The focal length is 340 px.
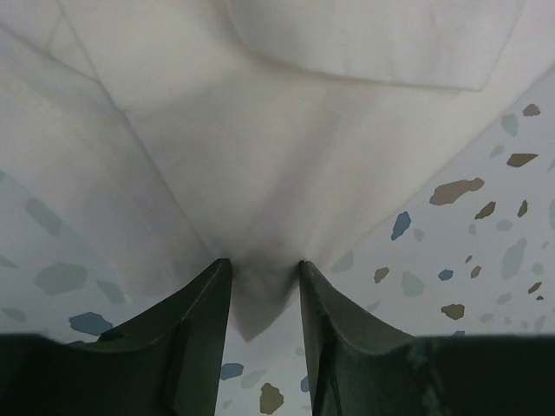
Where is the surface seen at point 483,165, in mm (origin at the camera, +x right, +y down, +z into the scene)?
(101, -23, 170)

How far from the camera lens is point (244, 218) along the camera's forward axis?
0.482 feet

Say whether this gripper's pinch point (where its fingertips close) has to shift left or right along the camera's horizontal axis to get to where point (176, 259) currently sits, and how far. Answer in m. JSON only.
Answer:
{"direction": "left", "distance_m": 0.039}

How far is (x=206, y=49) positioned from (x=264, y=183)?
2.15 inches

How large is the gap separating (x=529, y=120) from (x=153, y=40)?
0.174 m

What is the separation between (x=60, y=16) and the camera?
10.7 cm

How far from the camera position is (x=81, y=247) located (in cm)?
13.9

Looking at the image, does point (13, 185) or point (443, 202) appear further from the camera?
point (443, 202)

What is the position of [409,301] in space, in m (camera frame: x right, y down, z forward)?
(0.073, 0.052, 0.194)

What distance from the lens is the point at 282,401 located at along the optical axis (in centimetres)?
20.3

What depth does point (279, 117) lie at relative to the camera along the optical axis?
0.133 meters

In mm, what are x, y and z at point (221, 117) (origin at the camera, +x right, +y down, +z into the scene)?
(-23, -35, 128)

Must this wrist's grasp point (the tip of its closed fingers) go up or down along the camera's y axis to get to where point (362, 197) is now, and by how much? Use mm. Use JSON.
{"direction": "up", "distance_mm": 31}

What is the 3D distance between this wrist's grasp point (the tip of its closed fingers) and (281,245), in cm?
1.3

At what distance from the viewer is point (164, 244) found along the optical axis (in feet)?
0.478

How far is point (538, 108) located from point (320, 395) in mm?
171

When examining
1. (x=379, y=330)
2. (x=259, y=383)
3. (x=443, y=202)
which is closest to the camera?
(x=379, y=330)

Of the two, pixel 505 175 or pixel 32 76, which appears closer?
pixel 32 76

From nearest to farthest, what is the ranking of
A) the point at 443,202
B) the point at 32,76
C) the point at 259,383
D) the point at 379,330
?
the point at 379,330 → the point at 32,76 → the point at 443,202 → the point at 259,383

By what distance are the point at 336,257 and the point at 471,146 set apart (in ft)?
0.281

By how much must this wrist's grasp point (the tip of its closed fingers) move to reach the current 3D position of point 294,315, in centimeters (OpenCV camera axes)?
(1.4, 3.1, 3.1)

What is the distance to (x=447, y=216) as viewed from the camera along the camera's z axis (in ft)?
0.580

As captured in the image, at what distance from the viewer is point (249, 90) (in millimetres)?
126

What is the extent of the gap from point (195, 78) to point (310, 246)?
3.40 inches

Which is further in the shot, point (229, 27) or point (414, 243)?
point (414, 243)

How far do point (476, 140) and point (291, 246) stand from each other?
0.339 ft

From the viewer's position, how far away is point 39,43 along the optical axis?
109 mm
